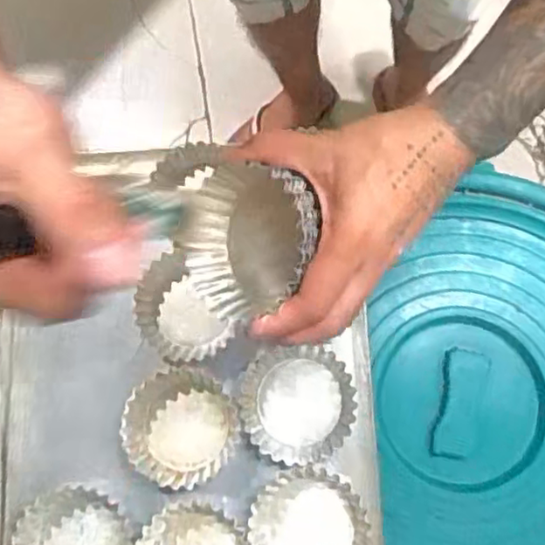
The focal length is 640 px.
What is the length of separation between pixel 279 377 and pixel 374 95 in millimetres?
723

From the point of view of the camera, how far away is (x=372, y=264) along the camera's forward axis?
35.5 cm

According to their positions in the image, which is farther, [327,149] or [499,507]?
[499,507]

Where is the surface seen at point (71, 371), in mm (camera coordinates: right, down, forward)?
(-182, 89, 591)

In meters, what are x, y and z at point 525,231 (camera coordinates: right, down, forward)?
(0.244, -0.040, 0.608)

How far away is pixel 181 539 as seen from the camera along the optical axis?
56.5 cm

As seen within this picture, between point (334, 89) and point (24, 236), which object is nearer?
point (24, 236)

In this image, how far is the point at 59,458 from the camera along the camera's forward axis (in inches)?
22.70

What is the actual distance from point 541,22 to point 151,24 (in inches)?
41.24

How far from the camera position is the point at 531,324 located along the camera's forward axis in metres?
0.600

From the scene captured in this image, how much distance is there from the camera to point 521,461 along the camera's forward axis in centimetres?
58.8

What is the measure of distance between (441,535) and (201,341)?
27.7 centimetres

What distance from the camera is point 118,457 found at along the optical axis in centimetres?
57.4

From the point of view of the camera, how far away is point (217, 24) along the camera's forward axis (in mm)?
1194

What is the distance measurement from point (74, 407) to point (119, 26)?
110.1cm

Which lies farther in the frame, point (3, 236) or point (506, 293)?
point (506, 293)

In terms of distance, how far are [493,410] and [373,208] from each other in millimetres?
340

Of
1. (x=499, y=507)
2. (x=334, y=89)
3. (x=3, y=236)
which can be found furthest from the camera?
(x=334, y=89)

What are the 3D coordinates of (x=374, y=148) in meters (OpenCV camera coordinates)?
(0.057, -0.069, 0.350)

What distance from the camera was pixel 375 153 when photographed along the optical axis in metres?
0.349

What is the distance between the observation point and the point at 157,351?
58.6cm

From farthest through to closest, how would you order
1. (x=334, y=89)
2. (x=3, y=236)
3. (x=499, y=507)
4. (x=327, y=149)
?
(x=334, y=89), (x=499, y=507), (x=327, y=149), (x=3, y=236)

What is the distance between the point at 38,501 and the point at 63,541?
44 millimetres
